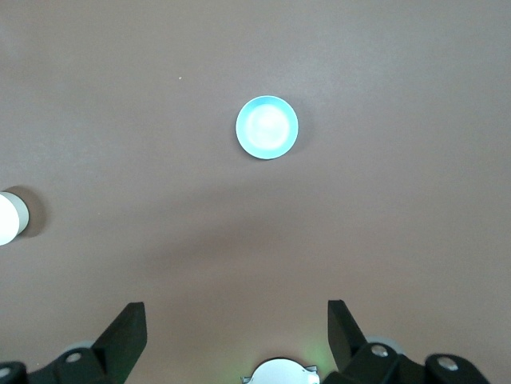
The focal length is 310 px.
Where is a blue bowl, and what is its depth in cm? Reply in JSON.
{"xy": [267, 123], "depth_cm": 62.6}
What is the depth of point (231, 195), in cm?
66.6
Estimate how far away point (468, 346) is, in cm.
71.8
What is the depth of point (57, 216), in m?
0.693
